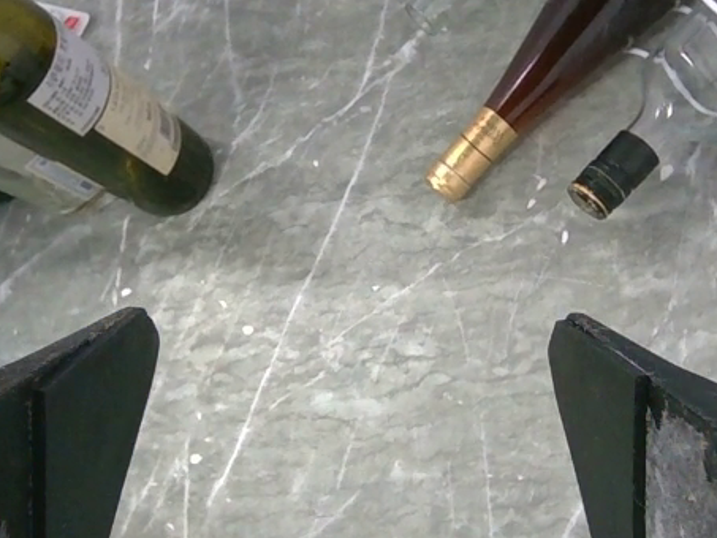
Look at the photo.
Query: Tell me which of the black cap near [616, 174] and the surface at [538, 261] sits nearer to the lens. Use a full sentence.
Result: From the camera's viewpoint, the closer of the black cap near [616, 174] and the surface at [538, 261] is the black cap near [616, 174].
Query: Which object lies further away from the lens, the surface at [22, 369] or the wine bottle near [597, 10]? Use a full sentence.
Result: Of the surface at [22, 369] and the wine bottle near [597, 10], the one farther from the camera is the wine bottle near [597, 10].
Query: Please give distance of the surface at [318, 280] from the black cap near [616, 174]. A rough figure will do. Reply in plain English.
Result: Straight-line distance, the surface at [318, 280] to the black cap near [616, 174]: 21cm.
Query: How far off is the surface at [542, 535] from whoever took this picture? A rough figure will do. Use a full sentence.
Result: Looking through the camera, the surface at [542, 535] is about 40cm away.
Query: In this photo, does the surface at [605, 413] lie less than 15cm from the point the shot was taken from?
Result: yes
